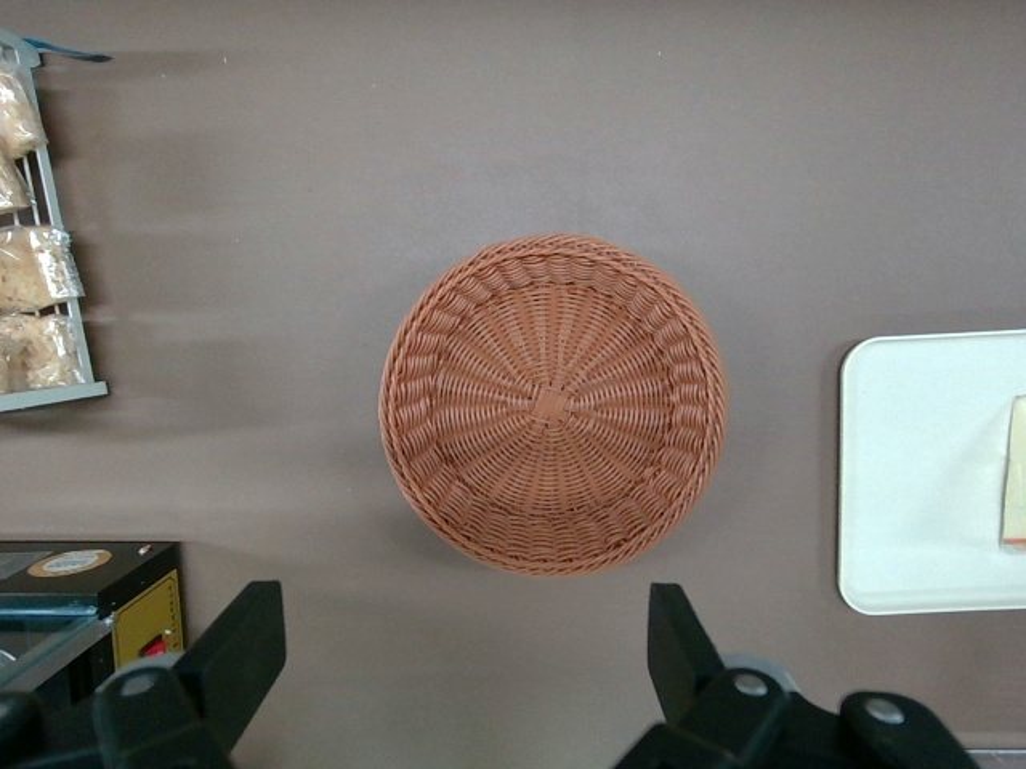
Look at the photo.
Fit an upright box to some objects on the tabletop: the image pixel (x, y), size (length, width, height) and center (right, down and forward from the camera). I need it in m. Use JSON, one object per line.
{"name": "round wicker basket", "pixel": [550, 404], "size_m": [0.283, 0.282, 0.058], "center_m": [0.032, 0.020, 0.552]}

